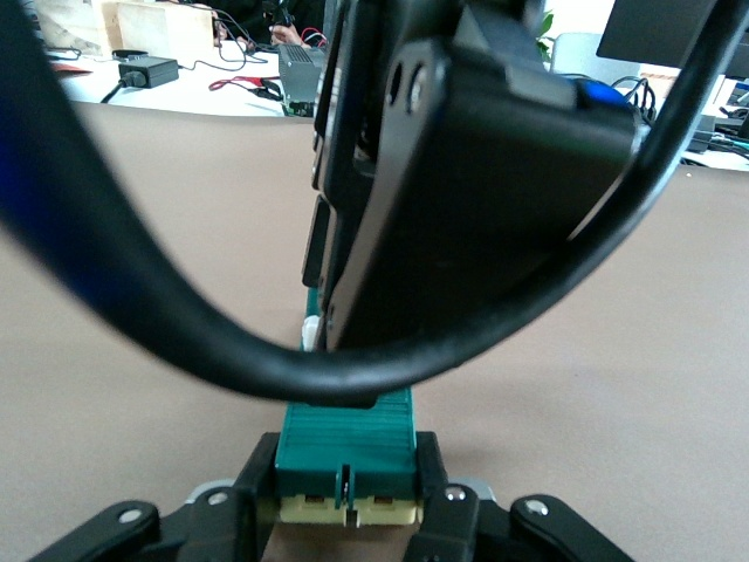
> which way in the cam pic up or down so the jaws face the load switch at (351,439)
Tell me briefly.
In the gripper's camera frame, the direction toward the load switch at (351,439) is up.
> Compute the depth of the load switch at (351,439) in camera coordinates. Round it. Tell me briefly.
The load switch at (351,439) has a depth from the camera of 5 inches.
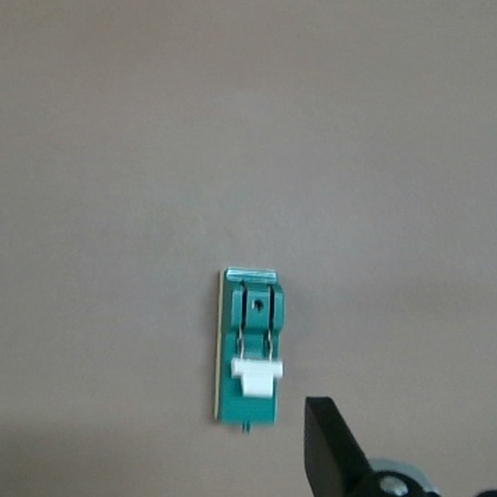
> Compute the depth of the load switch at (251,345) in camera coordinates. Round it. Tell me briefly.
The load switch at (251,345) has a depth from the camera of 16 inches.
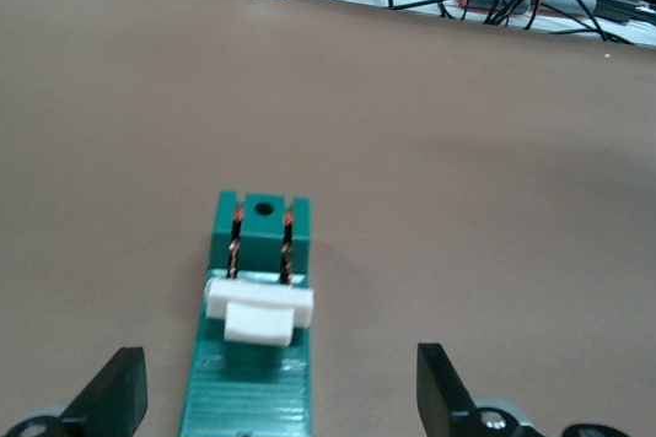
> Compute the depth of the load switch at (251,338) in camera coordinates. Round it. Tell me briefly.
The load switch at (251,338) has a depth from the camera of 6 inches.
